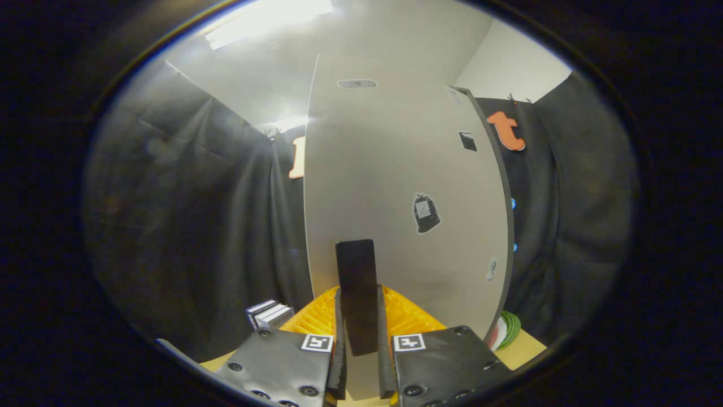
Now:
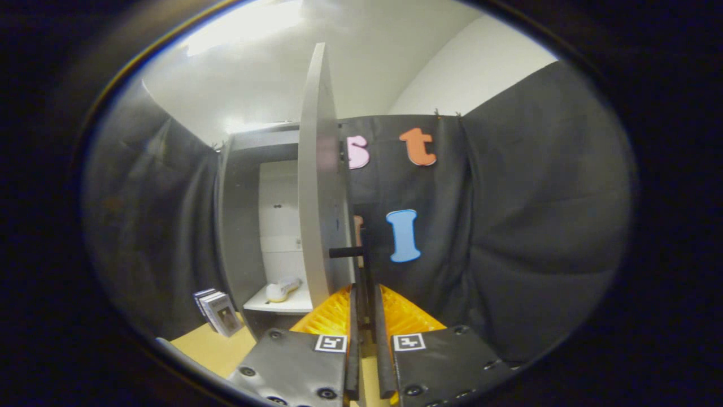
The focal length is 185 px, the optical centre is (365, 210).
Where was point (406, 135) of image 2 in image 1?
[492, 118]
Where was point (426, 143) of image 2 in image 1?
[512, 128]
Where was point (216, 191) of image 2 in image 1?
[275, 181]
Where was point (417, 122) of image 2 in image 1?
[498, 106]
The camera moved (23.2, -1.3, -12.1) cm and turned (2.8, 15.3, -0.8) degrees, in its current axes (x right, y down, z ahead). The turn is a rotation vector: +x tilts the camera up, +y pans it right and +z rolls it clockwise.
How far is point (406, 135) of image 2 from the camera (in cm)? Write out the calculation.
In image 1: (492, 118)
Lens distortion: too large to triangulate
Estimated depth: about 96.2 cm
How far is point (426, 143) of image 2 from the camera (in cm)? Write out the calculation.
In image 1: (512, 128)
Lens distortion: too large to triangulate
Estimated depth: about 95.7 cm
